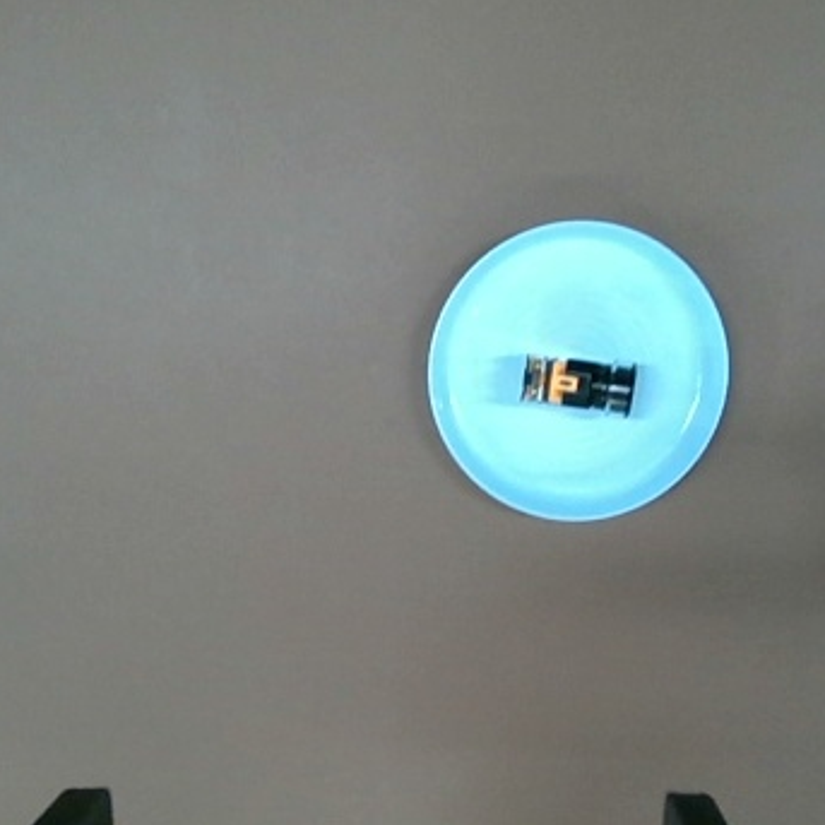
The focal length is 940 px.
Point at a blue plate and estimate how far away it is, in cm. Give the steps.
Pixel: (592, 289)
Edge pixels: (429, 371), (727, 371)
Apparent size = 727 - 429 = 298 px
Real size ≈ 18.7 cm
Distance from the camera = focal length · real size / apparent size = 940 · 18.7 / 298 = 59.0 cm
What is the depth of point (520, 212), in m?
0.585
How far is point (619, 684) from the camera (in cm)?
63.6
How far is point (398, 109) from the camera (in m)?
0.577
